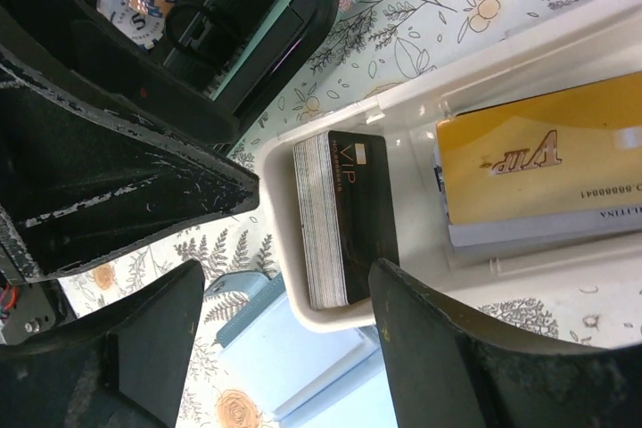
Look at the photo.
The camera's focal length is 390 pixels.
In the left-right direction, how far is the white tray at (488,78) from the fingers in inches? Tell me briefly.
About 3.4 inches right, I think.

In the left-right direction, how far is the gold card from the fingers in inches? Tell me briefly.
About 4.8 inches right, I think.

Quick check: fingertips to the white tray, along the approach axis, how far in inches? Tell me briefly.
Estimated 2.7 inches.

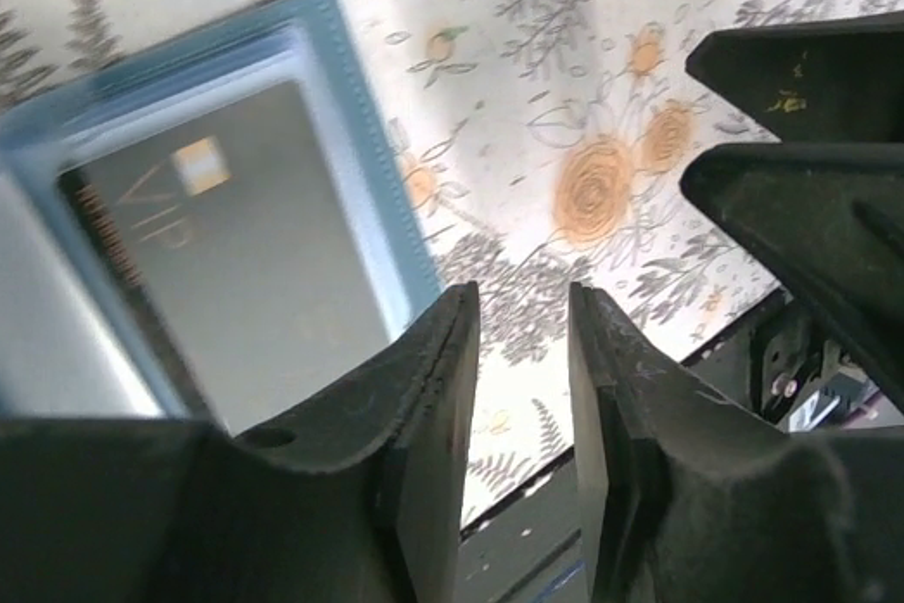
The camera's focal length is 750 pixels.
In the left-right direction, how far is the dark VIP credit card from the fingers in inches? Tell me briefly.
About 2.9 inches left, I think.

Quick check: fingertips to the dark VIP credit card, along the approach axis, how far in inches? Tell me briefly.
Estimated 1.0 inches.

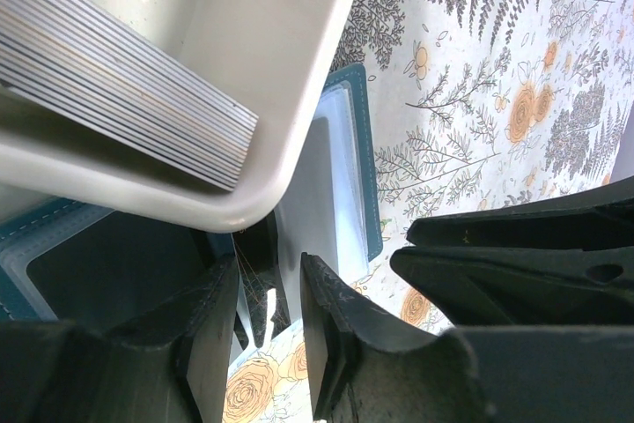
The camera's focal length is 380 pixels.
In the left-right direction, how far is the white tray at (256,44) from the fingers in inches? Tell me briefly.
About 0.1 inches left, I think.

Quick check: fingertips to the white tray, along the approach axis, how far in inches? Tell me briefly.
Estimated 0.3 inches.

